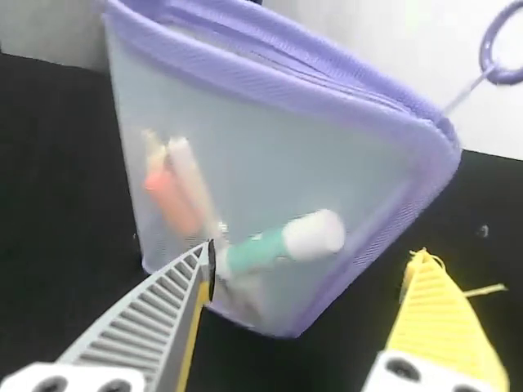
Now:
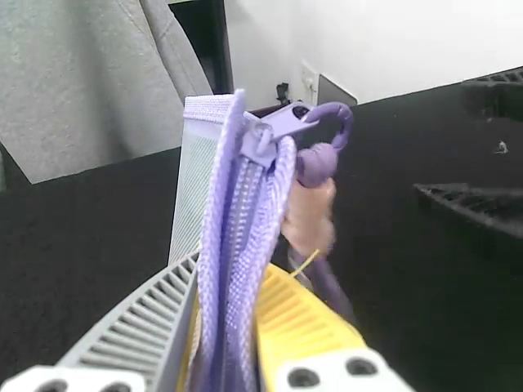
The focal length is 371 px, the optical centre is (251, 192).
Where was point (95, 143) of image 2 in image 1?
[89, 33]
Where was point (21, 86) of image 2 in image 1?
out of view
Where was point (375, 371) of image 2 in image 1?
on the gripper
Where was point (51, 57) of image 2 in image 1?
out of view
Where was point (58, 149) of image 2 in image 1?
[45, 22]
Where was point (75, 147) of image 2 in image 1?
[65, 28]
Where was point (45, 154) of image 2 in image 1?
[29, 21]
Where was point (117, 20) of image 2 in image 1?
out of view
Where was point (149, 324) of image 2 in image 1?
on the gripper
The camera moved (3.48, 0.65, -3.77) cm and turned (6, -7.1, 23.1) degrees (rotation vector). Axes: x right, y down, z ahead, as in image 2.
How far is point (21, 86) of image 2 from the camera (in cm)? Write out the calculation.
Match in image 1: out of view, so can't triangulate
Depth by eye ≈ 54.4 cm
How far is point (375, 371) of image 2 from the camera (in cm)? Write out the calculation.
Match in image 1: it moves with the camera, so can't triangulate
Depth by eye ≈ 7.4 cm
